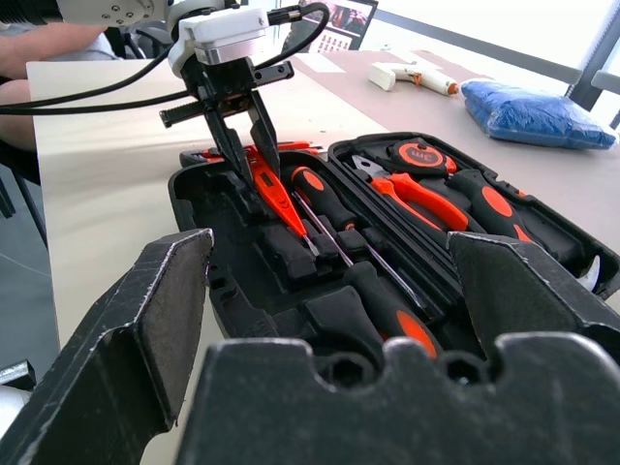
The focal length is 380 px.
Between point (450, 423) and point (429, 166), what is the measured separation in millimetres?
351

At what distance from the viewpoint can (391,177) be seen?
34.3 centimetres

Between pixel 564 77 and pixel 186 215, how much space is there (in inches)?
32.92

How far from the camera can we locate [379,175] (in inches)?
13.90

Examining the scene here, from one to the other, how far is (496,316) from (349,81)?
2.140 feet

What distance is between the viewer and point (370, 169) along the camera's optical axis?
36.2 centimetres

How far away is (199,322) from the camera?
8.8cm

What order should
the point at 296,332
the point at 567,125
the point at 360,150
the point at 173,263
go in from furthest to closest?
the point at 567,125 → the point at 360,150 → the point at 296,332 → the point at 173,263

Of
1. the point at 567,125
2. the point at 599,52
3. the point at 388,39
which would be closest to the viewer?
the point at 567,125

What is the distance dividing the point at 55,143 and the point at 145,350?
16.08 inches

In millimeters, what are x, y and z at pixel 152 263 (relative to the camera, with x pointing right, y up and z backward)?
(-28, -6, -70)

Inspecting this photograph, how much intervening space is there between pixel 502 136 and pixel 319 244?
366 mm

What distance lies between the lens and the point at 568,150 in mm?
531

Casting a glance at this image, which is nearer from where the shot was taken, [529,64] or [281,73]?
[281,73]

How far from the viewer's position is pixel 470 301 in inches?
3.55

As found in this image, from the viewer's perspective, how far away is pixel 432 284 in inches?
9.81

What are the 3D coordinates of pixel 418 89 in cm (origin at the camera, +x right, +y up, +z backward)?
(20.1, 24.9, -67.1)

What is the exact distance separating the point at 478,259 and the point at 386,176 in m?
0.27

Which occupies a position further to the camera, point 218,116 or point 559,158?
point 559,158

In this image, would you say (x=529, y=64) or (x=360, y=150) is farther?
(x=529, y=64)

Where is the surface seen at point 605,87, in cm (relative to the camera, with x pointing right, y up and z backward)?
(57.1, 27.2, -71.9)

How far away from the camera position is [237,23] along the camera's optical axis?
0.738 ft

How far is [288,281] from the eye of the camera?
0.809ft
